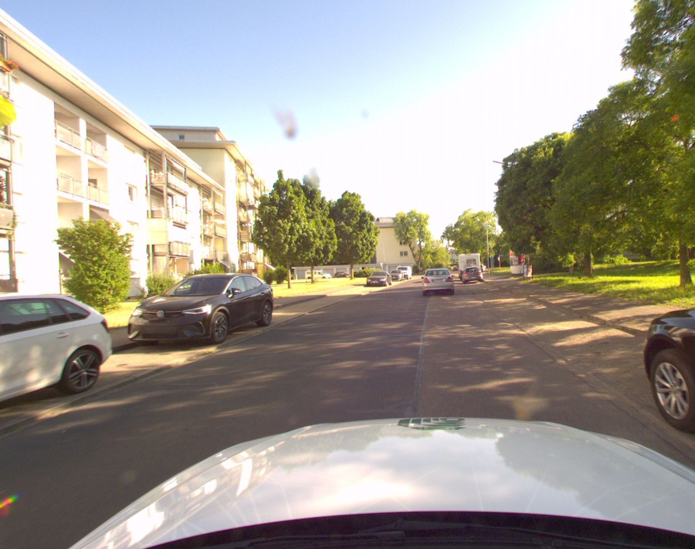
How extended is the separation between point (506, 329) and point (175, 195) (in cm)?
3519

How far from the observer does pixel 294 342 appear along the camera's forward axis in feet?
31.7

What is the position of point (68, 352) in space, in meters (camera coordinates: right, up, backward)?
(-3.68, -1.04, -6.48)

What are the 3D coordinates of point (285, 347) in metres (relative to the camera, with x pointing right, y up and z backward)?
(-1.18, -1.51, -9.12)

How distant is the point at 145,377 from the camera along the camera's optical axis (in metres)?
7.71

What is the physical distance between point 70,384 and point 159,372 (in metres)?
1.47

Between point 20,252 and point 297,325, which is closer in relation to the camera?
point 297,325

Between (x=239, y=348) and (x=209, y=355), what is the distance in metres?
0.60

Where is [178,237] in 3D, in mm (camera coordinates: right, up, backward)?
(-13804, 3162, -38389)

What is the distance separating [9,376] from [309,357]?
381 cm

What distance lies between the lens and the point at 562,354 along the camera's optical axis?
6.42 metres

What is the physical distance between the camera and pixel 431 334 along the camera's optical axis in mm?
9234

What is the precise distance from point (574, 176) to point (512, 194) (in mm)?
5925

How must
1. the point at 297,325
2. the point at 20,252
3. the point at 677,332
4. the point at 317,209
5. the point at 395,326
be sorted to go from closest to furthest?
the point at 677,332 → the point at 395,326 → the point at 297,325 → the point at 20,252 → the point at 317,209

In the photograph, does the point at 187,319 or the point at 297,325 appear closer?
the point at 187,319

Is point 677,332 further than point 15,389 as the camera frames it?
No

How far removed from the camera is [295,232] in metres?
32.6

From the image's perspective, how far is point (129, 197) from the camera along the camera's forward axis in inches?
1370

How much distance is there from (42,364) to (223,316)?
4.47 metres

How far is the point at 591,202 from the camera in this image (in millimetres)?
12672

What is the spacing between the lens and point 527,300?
15.5m

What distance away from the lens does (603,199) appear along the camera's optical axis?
49.9 feet

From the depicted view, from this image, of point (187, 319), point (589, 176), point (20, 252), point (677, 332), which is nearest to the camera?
point (677, 332)
